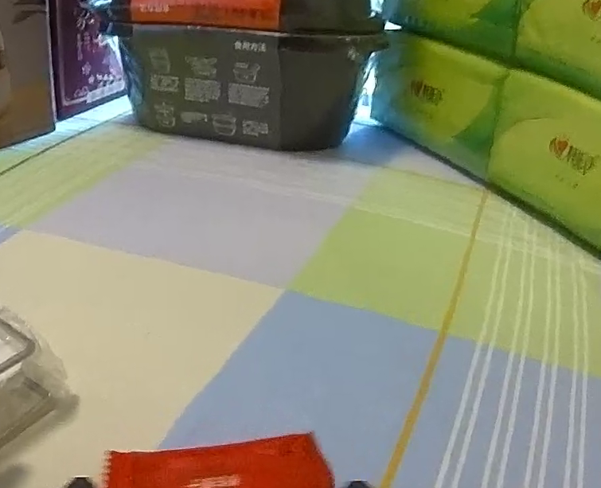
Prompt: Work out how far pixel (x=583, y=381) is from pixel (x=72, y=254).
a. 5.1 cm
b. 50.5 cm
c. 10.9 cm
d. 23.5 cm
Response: d.

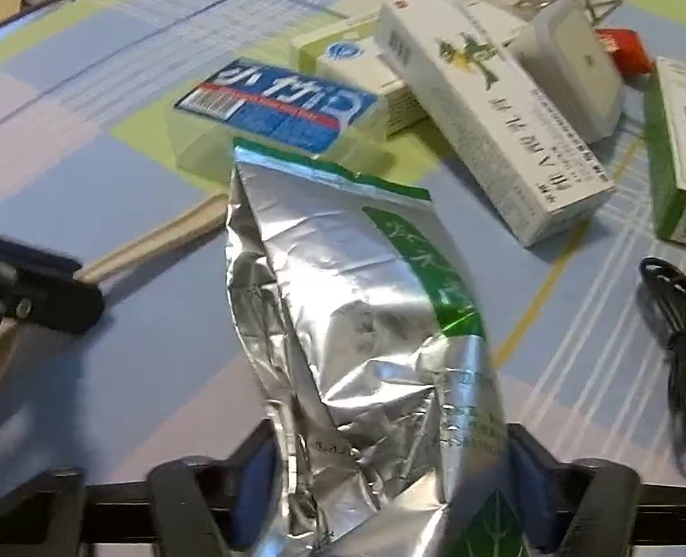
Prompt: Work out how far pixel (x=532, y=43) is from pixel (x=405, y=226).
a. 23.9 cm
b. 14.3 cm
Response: b.

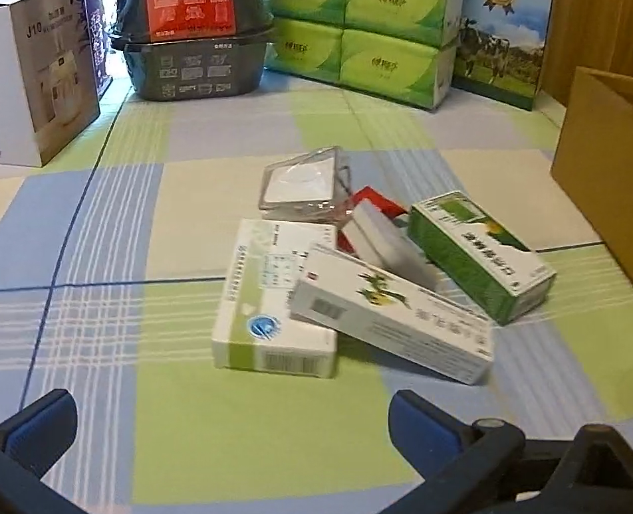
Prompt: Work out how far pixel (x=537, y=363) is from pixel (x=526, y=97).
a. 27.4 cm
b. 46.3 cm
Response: b.

